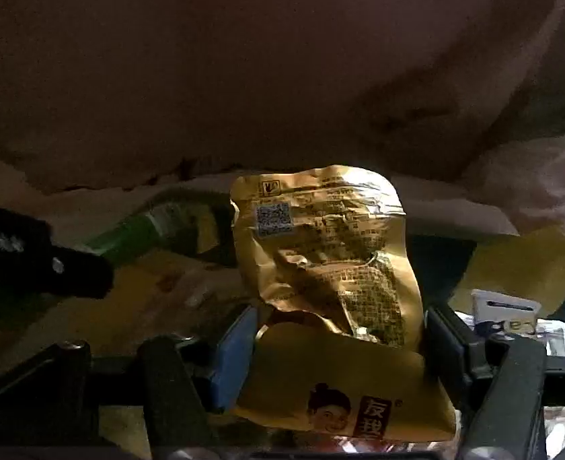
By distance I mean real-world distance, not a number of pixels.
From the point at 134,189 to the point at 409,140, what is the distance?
33.7cm

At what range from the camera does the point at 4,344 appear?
0.28 m

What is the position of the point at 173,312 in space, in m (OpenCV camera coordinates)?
(-0.067, 0.051, 0.302)

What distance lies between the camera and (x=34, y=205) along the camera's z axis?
47.2cm

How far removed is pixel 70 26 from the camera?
0.58 m

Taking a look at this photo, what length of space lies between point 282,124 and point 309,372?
1.766 feet

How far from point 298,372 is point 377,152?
1.772ft

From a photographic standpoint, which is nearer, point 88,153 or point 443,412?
point 443,412

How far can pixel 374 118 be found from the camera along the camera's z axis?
24.24 inches

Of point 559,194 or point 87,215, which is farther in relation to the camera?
point 87,215

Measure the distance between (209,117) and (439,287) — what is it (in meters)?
0.40

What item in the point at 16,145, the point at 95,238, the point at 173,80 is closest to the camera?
the point at 95,238

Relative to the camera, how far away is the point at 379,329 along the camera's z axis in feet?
0.46

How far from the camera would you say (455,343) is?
109 mm

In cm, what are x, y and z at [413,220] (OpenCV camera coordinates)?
(10.4, -0.7, 39.2)

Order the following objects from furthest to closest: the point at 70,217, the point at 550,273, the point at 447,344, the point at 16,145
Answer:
the point at 16,145 > the point at 70,217 > the point at 550,273 > the point at 447,344

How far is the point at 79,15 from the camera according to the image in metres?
0.57

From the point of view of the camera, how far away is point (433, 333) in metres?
0.13

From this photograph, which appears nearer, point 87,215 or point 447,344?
point 447,344

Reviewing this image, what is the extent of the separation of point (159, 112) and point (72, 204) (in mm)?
211

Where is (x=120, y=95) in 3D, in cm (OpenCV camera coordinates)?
(-21.2, -16.9, 61.2)

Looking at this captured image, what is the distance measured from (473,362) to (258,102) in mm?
566

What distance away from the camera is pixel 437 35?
0.53 metres
